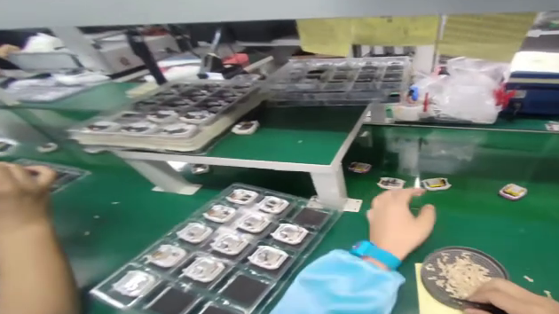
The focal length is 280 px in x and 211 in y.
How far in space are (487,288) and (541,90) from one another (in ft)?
2.575

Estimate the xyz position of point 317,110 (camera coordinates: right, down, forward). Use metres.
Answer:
(0.087, -0.137, 0.664)

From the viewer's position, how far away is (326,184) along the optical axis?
45.3cm

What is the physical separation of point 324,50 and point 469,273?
27.29 inches

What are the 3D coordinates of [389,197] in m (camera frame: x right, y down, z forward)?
(0.155, 0.073, 0.373)

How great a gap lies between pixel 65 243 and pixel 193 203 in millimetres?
222

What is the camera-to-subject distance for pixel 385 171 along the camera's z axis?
855 millimetres

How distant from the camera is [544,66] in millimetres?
620

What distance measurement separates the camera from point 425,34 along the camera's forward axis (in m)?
0.585

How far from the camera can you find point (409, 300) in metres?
0.300

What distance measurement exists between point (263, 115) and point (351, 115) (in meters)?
0.192

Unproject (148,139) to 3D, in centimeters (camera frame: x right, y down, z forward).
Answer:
(-19.8, -3.1, 53.8)

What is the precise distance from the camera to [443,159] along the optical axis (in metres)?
0.802

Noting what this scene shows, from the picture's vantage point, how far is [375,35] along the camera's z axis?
25.28 inches

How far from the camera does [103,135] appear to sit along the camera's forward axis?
56.7cm

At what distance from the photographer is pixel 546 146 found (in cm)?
62.2
